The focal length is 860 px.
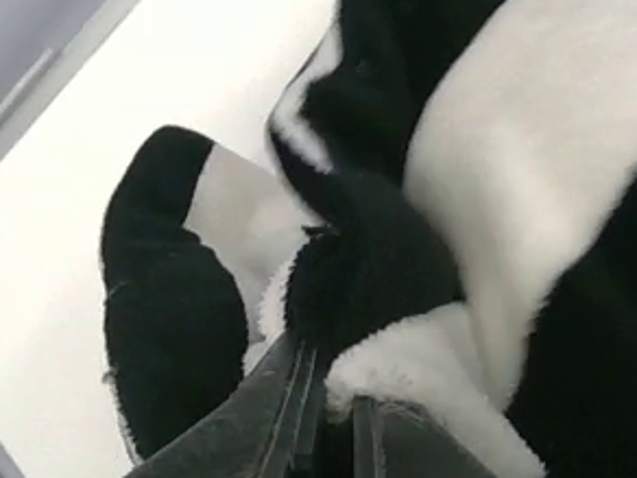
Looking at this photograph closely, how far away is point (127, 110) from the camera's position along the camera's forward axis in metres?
0.471

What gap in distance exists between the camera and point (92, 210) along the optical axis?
1.547ft

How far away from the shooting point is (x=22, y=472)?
0.472 m

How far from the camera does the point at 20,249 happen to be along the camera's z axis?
0.486 meters

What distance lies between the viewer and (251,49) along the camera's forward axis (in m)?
0.448

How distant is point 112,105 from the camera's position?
475mm

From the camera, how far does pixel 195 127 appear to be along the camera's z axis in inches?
17.83

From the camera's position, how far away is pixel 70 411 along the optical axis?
18.21 inches

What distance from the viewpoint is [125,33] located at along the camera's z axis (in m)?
0.478

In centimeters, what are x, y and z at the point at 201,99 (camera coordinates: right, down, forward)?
(-6.2, -7.3, 45.5)
